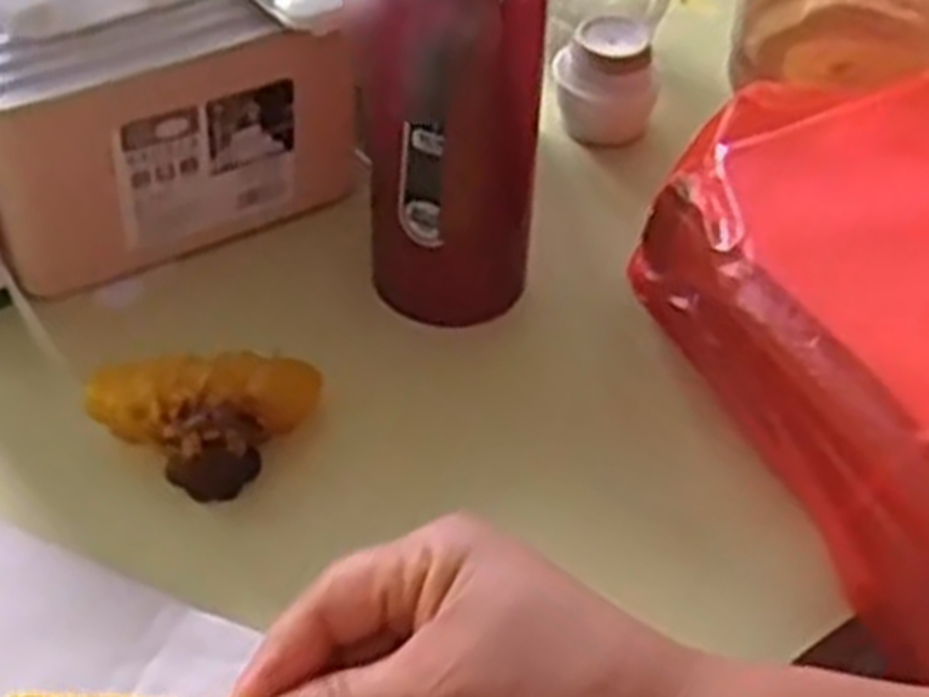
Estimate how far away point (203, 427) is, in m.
0.494
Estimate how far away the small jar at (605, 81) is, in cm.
66.2
